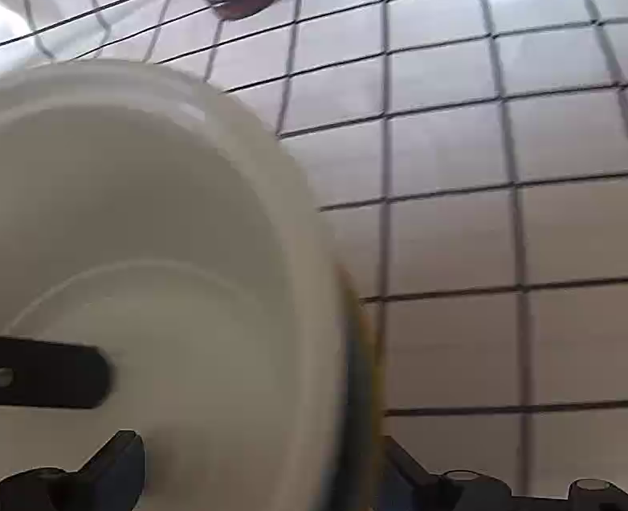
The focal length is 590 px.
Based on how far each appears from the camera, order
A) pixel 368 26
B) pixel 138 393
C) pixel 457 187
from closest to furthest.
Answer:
pixel 138 393, pixel 457 187, pixel 368 26

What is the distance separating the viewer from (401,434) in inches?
7.09

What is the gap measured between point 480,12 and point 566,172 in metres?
0.095

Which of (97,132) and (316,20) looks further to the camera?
(316,20)

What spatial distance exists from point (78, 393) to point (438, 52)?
0.650 ft

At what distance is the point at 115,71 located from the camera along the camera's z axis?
0.370 feet

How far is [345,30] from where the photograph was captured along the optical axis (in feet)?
0.904

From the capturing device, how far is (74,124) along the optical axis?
12.2cm

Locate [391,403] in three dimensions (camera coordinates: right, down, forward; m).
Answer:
(0.025, 0.047, 0.186)

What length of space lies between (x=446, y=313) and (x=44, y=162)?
0.427 feet

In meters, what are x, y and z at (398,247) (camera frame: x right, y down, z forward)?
(0.030, -0.003, 0.212)

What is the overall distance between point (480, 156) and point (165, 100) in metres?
0.139

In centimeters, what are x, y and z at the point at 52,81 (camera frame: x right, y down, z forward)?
(-5.5, -3.8, 11.6)

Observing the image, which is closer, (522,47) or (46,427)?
(46,427)

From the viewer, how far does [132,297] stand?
15.2 cm

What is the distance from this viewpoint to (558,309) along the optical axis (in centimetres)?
17.9

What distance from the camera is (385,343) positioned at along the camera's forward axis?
0.197 m

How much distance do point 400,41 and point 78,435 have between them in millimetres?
210

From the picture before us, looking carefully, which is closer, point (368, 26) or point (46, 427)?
point (46, 427)

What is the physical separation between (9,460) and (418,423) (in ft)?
0.402

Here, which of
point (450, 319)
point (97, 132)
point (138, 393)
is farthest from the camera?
point (450, 319)

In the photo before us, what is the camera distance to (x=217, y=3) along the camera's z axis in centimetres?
31.1

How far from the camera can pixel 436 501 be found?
0.288 feet
